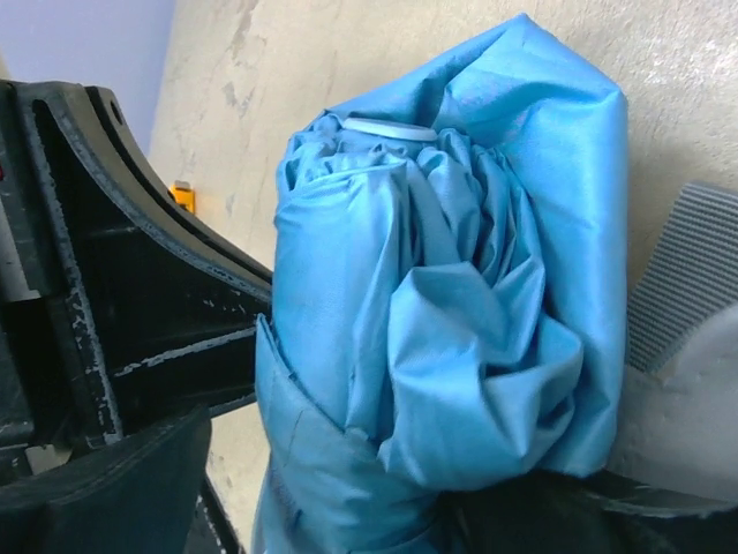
Range to pixel x=100, y=23?
Around 57.2 centimetres
Is pixel x=73, y=292 nearer the camera than pixel x=337, y=181 is? Answer yes or no.
No
What's the distance to pixel x=182, y=105 from the camera position?
Around 50.6 centimetres
